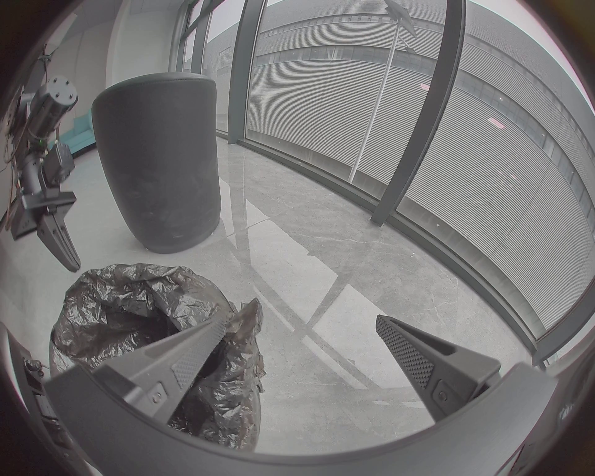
What distance separates the point at (250, 216) from the camera (inches)? Answer in JSON.
Answer: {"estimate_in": 23.8}
What's the distance from my viewpoint to the point at (320, 324) (inches)? Answer in JSON.
Answer: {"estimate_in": 13.9}
What is the true 3D distance from the point at (436, 220) to the point at (440, 204) (inches)? Answer in JSON.
Answer: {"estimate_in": 3.4}
Guess how far the point at (440, 204) is from the lens. (in inches) Answer in JSON.
Answer: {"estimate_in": 23.1}
Please report the distance between the lens and the point at (436, 220). (in inches) Answer in JSON.
Answer: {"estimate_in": 24.8}
Estimate the camera's range to the point at (310, 116). (in inches) Answer in JSON.
Answer: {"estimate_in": 33.8}
what's the real distance the point at (250, 216) to the point at (254, 112)
(in inches) Answer in JSON.
Answer: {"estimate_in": 46.0}
